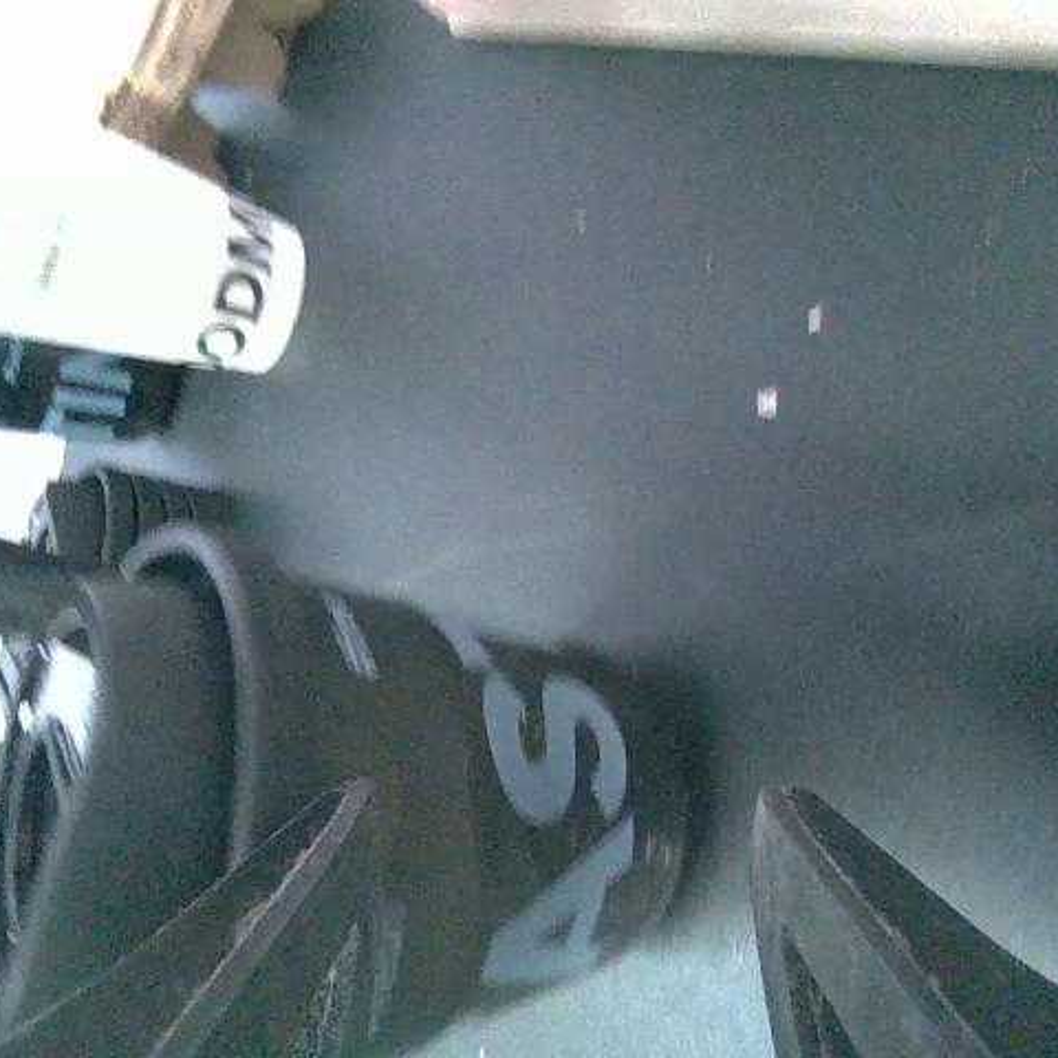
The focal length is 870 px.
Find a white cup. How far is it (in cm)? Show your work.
Pixel: (98, 247)
Edges: (110, 352), (139, 147)
Size in the image = √((139 - 110)² + (352 - 147)²) = 207 px
True size ≈ 7.3 cm
Depth = focal length × true size / size in the image = 870 × 7.3 / 207 = 30.7 cm
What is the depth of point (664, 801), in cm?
15.1
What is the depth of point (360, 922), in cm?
8.8
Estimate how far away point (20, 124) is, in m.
0.27
